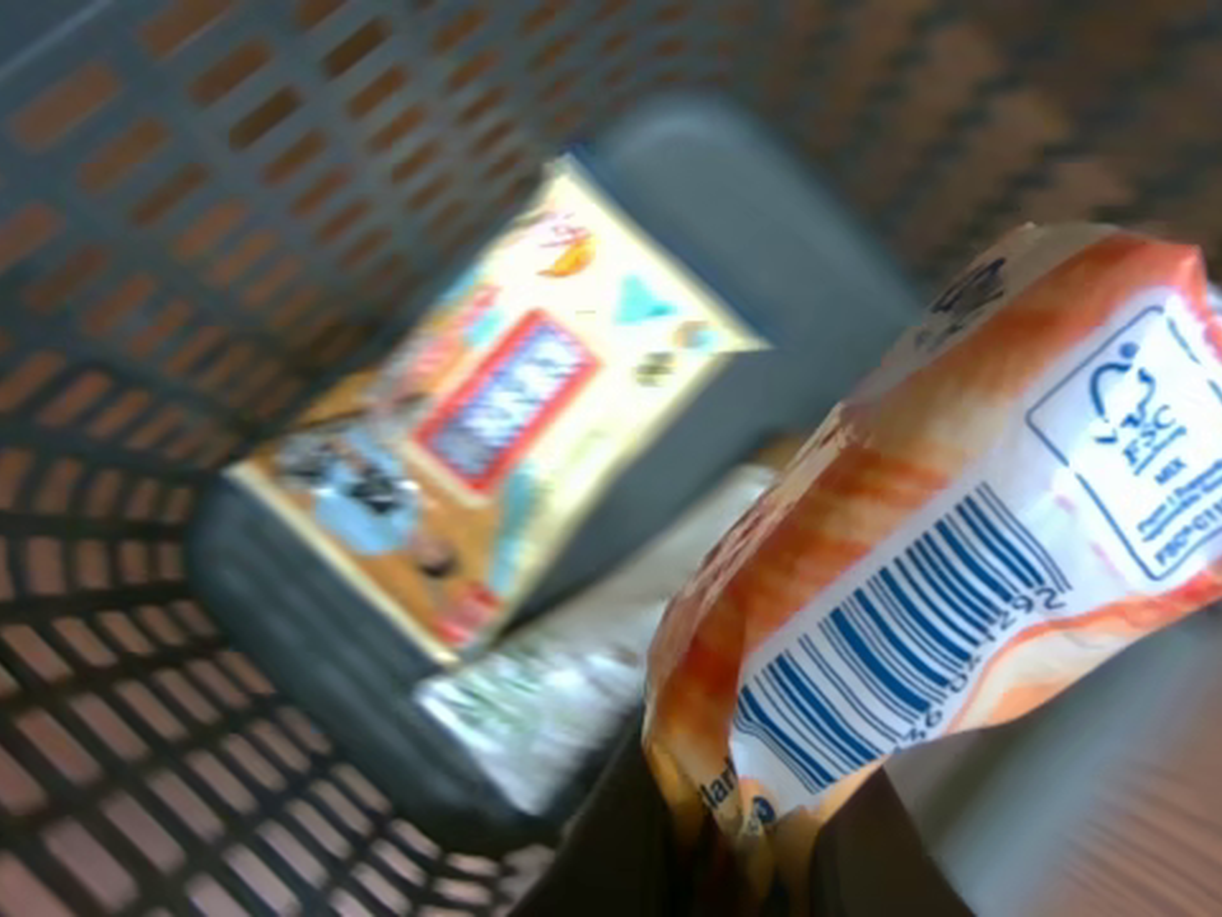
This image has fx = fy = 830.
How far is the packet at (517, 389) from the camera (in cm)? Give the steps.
Real span ≈ 21.3 cm
Endpoints: (343, 571), (658, 244)
Span in pixels = √((658 - 343)² + (571 - 244)²) = 454 px
Depth = focal length · real span / span in pixels = 830 · 21.3 / 454 = 38.9 cm
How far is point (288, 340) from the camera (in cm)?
34.6
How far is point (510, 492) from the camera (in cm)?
38.3
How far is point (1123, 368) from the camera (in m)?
0.062
